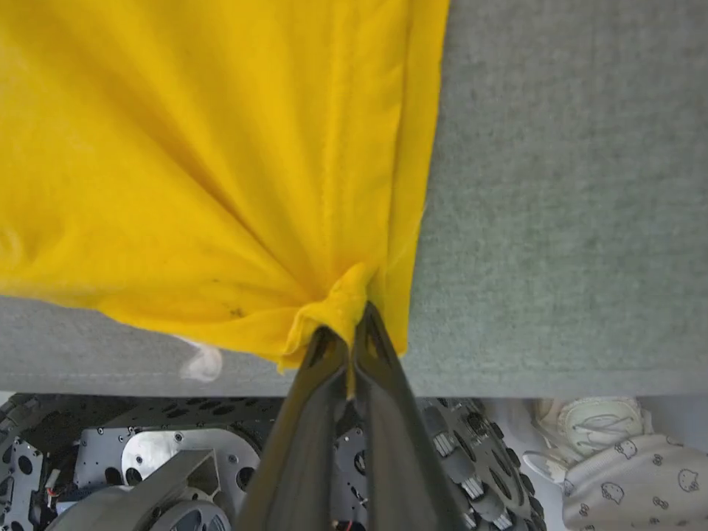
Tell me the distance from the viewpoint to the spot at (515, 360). 10.5 cm
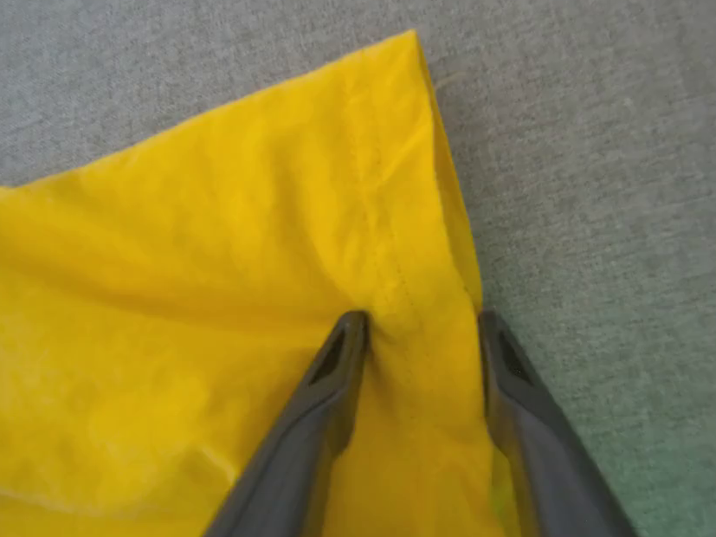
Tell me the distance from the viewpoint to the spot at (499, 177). 9.4 cm
